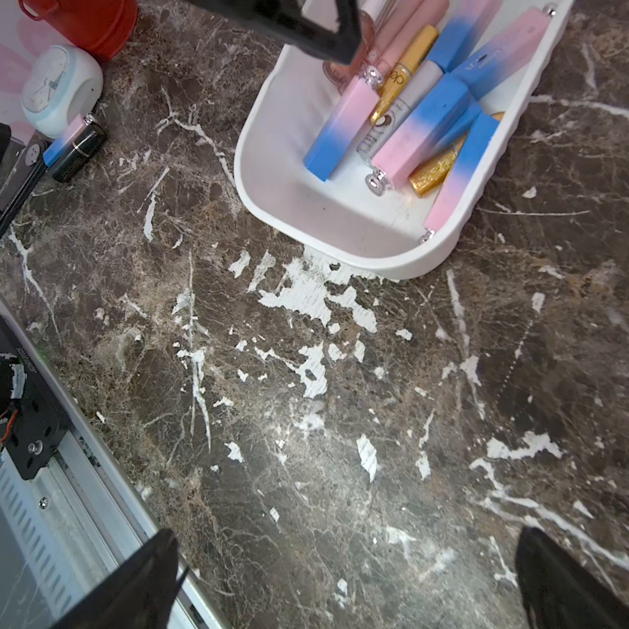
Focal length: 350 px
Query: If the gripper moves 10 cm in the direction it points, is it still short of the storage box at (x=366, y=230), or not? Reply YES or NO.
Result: YES
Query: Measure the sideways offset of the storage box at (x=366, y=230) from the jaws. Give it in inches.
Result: right by 0.5 in
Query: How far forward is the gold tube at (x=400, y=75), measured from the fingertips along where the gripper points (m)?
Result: 0.247 m
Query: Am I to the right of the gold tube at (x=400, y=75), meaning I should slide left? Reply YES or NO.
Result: NO
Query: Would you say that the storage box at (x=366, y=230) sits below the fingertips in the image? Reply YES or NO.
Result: NO
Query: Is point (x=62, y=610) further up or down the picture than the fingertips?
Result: down
